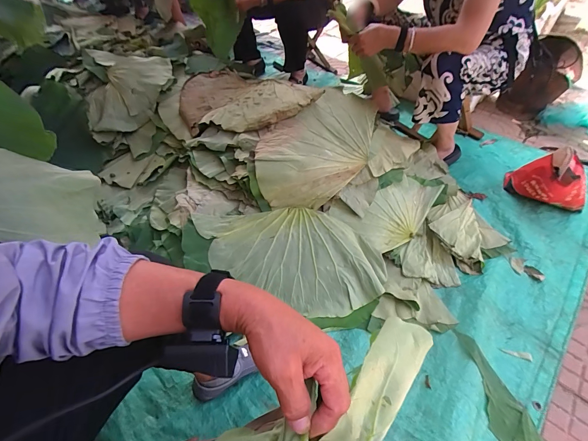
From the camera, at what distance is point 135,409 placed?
2.409ft

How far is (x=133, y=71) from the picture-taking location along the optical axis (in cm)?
127.8

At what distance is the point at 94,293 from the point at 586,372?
1.101 metres

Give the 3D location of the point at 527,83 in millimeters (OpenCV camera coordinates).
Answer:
(1065, -623, 1413)

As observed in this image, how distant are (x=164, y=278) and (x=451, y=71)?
976 millimetres

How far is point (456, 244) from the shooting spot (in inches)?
38.41

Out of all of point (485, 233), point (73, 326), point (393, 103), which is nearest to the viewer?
point (73, 326)

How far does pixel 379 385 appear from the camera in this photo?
1.086ft

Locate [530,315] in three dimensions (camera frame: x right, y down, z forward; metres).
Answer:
(0.673, 0.271, 0.875)

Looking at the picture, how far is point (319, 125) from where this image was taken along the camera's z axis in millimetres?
1023

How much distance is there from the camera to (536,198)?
1.108 m

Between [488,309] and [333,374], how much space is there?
79.2cm

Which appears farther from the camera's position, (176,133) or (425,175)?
(176,133)

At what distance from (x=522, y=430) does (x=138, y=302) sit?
0.864 metres

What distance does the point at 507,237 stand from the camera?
3.439 feet

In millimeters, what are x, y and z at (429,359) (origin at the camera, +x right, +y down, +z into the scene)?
(351, 360, 799)

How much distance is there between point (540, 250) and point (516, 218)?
0.132m

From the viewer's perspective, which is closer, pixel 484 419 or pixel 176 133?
pixel 484 419

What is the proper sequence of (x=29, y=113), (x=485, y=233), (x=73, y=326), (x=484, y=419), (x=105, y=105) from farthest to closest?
(x=105, y=105) → (x=485, y=233) → (x=29, y=113) → (x=484, y=419) → (x=73, y=326)

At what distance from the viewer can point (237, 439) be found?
0.494 meters

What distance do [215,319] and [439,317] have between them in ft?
2.488

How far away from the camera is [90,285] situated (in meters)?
0.298
